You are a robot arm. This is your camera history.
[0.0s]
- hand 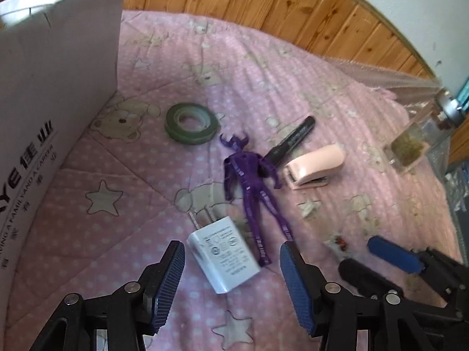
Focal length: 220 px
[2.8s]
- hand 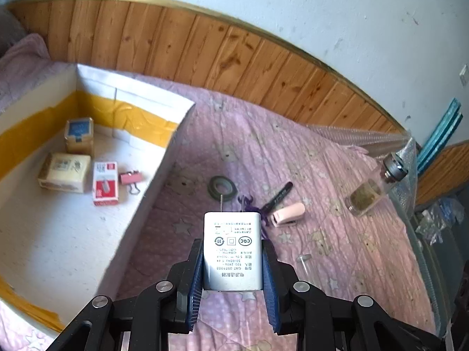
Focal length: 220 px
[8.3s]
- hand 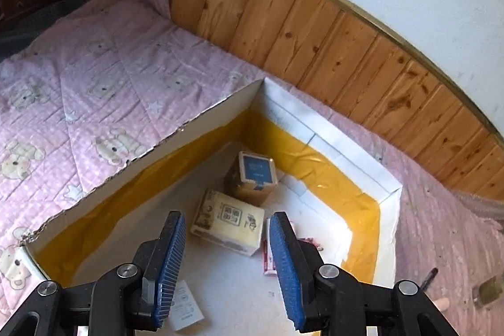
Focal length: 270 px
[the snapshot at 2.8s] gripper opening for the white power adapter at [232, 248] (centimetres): 3
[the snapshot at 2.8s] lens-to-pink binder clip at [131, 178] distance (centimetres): 30
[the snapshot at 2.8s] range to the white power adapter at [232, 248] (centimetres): 10
